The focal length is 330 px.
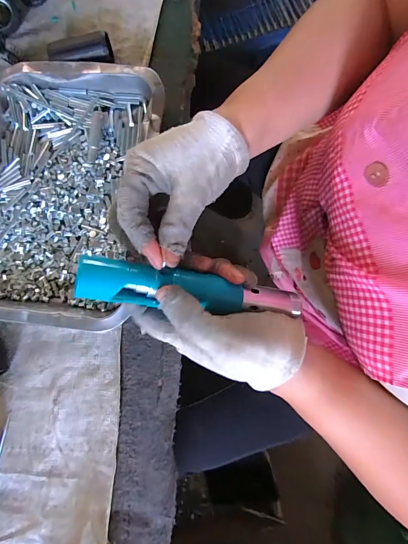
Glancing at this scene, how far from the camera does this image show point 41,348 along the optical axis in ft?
1.025

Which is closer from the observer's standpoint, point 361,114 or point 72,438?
point 361,114

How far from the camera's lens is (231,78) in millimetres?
505

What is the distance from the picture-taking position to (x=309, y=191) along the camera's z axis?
352 millimetres

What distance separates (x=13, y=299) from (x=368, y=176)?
310mm

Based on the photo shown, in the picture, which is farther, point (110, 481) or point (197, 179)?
point (110, 481)

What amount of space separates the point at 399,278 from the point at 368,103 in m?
0.119

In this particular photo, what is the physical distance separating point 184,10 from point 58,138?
0.199 meters

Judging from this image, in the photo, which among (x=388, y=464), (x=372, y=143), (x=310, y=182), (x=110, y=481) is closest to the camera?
(x=372, y=143)

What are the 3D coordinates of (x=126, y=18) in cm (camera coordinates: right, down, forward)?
(-8.8, -28.7, 35.0)

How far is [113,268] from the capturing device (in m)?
0.220

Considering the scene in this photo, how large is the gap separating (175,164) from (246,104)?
7.7cm

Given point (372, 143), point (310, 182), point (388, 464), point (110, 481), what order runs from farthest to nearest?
point (310, 182)
point (110, 481)
point (388, 464)
point (372, 143)

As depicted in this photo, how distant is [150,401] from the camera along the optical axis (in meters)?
0.305

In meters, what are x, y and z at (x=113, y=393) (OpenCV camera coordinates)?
(-0.083, 0.107, 0.305)

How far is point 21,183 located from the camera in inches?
12.52

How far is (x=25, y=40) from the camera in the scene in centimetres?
34.9

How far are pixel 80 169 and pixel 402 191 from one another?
0.275 m

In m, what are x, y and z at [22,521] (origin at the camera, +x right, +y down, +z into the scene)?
(-0.158, 0.212, 0.296)

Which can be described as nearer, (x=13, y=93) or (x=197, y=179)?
(x=197, y=179)

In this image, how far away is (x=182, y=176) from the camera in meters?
0.220

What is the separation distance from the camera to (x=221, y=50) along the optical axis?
0.517 meters

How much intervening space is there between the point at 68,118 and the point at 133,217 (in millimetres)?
192
